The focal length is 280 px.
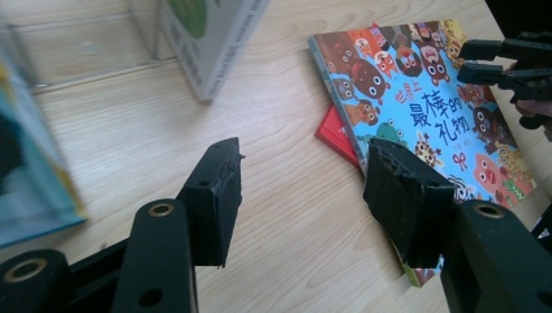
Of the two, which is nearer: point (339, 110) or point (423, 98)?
point (339, 110)

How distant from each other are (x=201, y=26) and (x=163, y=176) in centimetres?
10.7

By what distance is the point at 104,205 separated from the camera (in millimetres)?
188

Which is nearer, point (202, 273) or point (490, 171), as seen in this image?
point (202, 273)

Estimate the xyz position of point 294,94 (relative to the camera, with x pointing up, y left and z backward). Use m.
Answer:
(0.060, -0.018, -0.274)

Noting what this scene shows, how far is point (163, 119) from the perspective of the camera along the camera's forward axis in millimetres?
217

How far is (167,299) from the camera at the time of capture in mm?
47

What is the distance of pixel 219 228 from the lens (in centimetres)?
7.7

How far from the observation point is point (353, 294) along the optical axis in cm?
24.8

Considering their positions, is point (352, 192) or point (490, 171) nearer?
point (352, 192)

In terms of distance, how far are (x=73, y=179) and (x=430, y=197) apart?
20.6 cm

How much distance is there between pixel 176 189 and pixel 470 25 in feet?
1.701

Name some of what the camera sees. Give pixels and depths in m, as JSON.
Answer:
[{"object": "red book", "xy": [335, 133], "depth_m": 0.270}, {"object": "white book", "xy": [208, 39], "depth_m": 0.170}, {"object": "picture book", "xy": [422, 98], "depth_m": 0.322}]

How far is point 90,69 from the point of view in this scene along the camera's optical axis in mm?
204

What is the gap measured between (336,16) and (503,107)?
308mm

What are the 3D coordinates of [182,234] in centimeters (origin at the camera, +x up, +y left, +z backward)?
(-1.7, 2.1, -6.2)

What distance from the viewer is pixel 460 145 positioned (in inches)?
13.01

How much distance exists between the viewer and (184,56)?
0.708 feet
